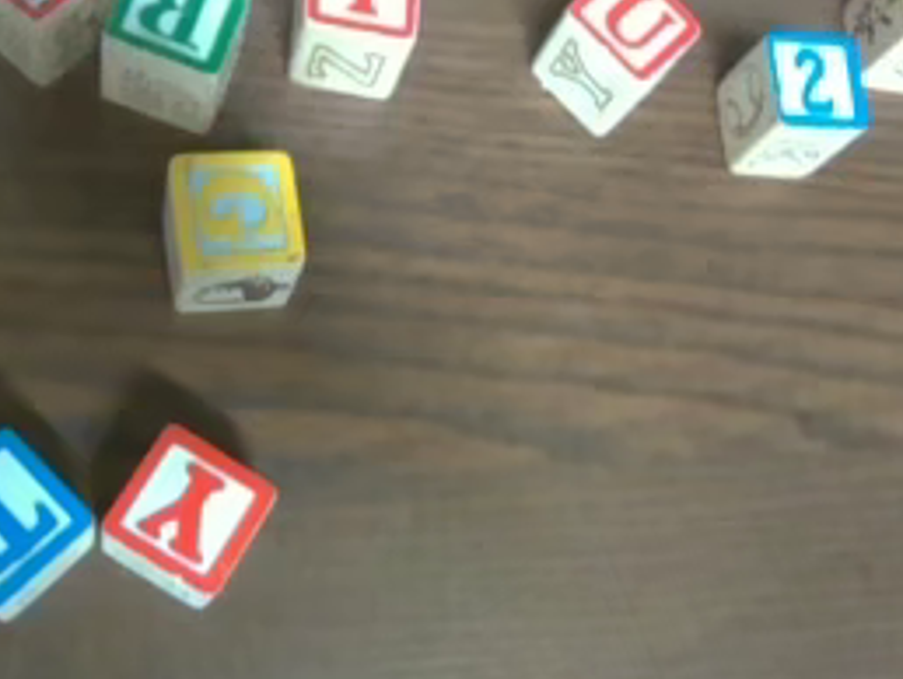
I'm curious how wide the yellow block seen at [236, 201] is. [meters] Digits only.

0.030

